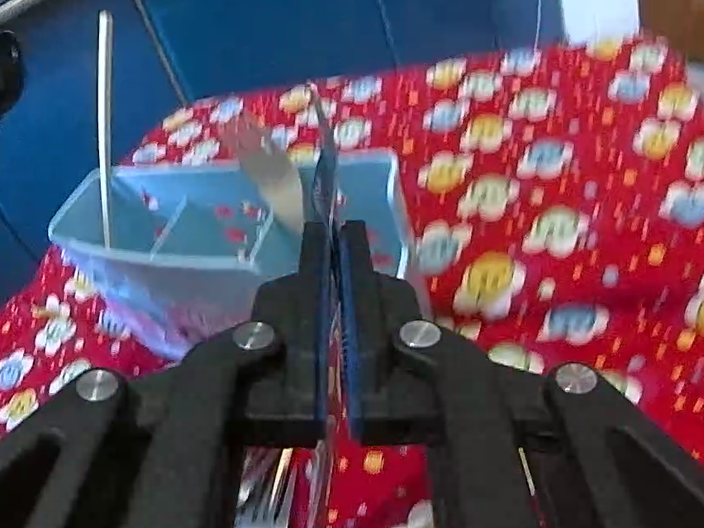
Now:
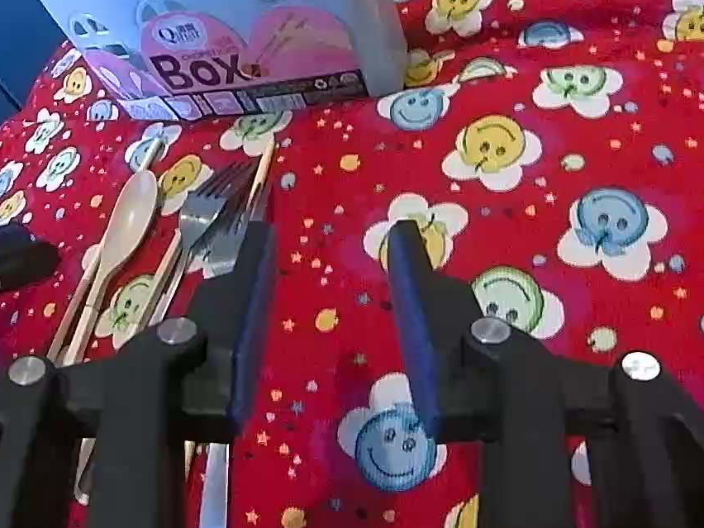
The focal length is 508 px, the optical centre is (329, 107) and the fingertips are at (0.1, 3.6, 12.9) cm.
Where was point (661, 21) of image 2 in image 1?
[685, 305]
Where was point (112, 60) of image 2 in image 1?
[134, 310]
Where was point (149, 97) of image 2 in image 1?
[172, 345]
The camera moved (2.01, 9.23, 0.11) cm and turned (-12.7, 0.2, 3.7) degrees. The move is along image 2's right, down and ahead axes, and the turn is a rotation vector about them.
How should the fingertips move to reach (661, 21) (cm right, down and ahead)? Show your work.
Same point in image 1: (685, 305)
Lens distortion: too large to triangulate
Depth ≈ 22.7 cm
Right of the camera ≈ 17.8 cm
Down from the camera ≈ -4.7 cm
From the fingertips = (right, down, depth) − fingertips = (17.8, -4.7, 22.7) − (0.1, 3.6, 12.9) = (17.7, -8.3, 9.8) cm
Between the fingers? no
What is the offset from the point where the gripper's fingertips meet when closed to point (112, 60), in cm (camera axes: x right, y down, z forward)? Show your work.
Same point in image 1: (134, 310)
Lens distortion: too large to triangulate
Depth ≈ 26.9 cm
Right of the camera ≈ -12.3 cm
Down from the camera ≈ -2.7 cm
From the fingertips = (right, down, depth) − fingertips = (-12.3, -2.7, 26.9) − (0.1, 3.6, 12.9) = (-12.4, -6.3, 14.0) cm
Between the fingers? no
